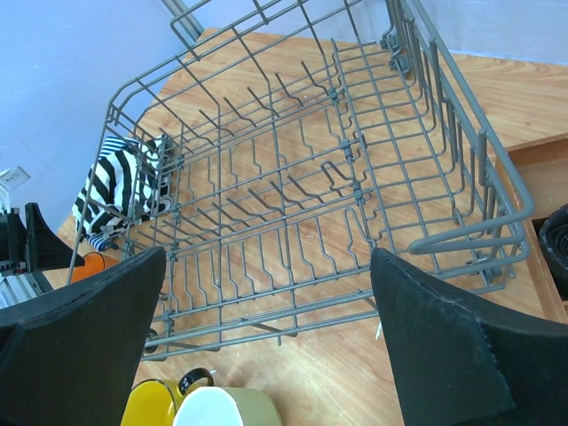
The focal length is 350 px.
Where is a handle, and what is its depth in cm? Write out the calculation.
Pixel: (200, 373)
Endpoints: (177, 386), (211, 374)
Size in pixels = √((211 - 177)² + (386 - 374)²) = 36 px
Actual size ≈ 4.1 cm
Depth = focal length · actual size / size in pixels = 350 · 4.1 / 36 = 39.9 cm
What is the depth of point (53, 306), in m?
0.083
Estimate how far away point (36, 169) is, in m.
0.766
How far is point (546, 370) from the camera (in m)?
0.053
